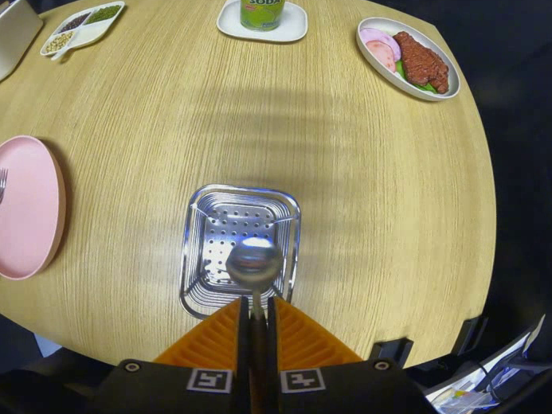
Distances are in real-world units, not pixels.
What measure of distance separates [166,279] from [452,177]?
39.0 centimetres

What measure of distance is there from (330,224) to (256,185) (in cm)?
9.2

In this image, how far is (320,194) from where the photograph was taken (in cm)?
27.6

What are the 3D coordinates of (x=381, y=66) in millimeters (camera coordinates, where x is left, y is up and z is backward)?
(-148, 216, -286)

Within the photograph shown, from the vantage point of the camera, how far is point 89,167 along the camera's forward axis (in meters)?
0.247

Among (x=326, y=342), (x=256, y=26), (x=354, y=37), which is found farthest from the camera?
(x=354, y=37)

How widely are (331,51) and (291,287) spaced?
1.190ft

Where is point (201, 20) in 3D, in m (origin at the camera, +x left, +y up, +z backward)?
(0.110, 0.334, -0.293)

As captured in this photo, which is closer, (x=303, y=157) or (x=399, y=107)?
(x=303, y=157)

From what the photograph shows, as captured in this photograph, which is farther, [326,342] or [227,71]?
[227,71]

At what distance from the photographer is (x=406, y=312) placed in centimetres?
27.5

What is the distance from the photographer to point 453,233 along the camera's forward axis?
0.970 feet

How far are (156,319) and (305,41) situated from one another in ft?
1.509

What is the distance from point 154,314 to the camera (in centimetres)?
24.2

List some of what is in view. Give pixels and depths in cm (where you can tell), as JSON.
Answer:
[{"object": "pink plate", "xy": [26, 205]}, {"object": "wire cutlery holder", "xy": [218, 230]}, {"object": "desk", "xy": [301, 138], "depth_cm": 28.3}]

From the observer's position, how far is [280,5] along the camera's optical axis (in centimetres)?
25.0

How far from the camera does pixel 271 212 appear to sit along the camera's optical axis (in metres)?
0.262

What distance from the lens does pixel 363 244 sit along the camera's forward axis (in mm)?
276
